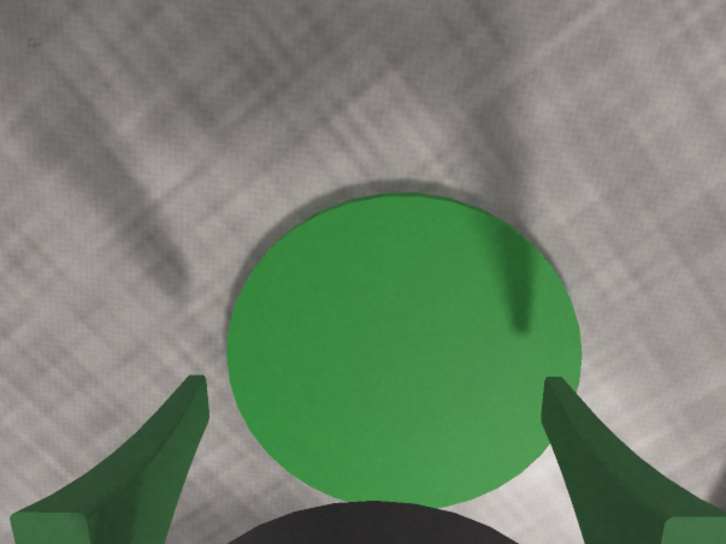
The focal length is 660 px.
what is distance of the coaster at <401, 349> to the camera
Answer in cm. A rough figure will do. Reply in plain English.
In this image, the depth of the coaster at <401, 349> is roughly 18 cm.

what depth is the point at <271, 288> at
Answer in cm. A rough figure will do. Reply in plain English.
The range from the camera to the point at <271, 288> is 17 cm.

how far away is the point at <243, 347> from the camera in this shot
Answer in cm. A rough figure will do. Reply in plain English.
The distance from the camera to the point at <243, 347> is 18 cm.

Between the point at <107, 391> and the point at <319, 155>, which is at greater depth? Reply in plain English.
Of the point at <107, 391> and the point at <319, 155>, the one sitting further away is the point at <107, 391>.

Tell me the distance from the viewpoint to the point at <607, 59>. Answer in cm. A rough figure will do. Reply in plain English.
The distance from the camera to the point at <607, 59> is 15 cm.

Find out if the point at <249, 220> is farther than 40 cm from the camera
no

